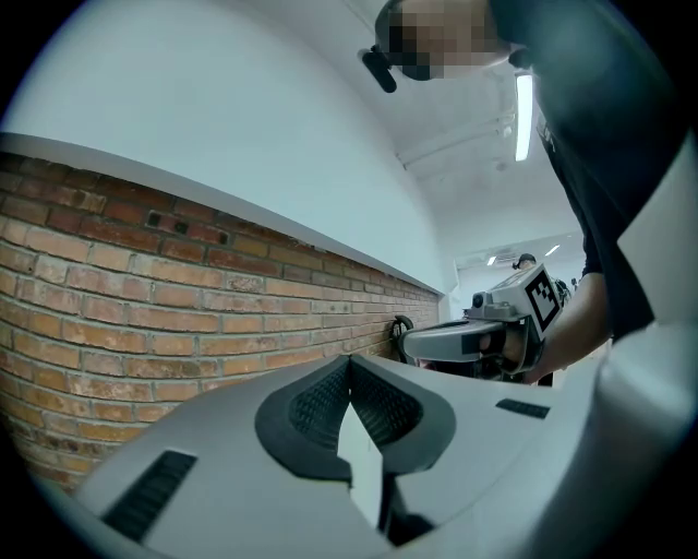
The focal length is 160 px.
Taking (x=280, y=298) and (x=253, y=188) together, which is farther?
(x=280, y=298)

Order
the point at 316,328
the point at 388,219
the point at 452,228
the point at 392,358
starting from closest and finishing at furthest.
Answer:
the point at 316,328, the point at 388,219, the point at 392,358, the point at 452,228

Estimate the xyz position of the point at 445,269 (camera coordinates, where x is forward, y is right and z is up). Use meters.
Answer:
(2.720, 1.767, 0.146)

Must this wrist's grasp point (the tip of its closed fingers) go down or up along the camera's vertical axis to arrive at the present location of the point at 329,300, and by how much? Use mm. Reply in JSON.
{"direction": "down", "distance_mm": 48}

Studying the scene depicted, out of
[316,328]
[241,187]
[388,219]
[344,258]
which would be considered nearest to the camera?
[241,187]

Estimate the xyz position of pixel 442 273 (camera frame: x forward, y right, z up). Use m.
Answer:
(2.528, 1.577, 0.062)

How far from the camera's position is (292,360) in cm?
51.5

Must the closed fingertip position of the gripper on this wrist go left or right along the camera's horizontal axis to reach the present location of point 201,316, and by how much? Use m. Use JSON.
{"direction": "left", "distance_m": 0.380}

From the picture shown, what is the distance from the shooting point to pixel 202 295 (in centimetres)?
34.0

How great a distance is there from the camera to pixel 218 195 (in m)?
0.295

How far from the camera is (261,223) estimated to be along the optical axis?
0.437 metres

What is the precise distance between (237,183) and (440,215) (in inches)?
135.69

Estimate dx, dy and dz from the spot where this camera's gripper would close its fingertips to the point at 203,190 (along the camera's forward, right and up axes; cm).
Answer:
(15.8, -32.5, 24.4)

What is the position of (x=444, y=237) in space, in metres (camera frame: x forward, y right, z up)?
(2.813, 1.830, 0.753)

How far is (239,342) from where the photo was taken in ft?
1.298

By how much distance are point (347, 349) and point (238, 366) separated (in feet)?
1.565

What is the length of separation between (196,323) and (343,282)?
1.922 ft

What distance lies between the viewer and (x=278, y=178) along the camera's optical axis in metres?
0.397

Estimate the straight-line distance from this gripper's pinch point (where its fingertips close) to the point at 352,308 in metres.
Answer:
0.705

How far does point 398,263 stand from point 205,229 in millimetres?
936

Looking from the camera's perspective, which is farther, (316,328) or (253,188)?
(316,328)

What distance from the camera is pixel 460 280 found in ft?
13.384

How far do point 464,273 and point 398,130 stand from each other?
4.029 m

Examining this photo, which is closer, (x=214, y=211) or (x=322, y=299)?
(x=214, y=211)

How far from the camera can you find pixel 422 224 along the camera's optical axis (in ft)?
5.862

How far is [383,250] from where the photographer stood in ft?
2.733

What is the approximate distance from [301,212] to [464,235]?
3.160 metres
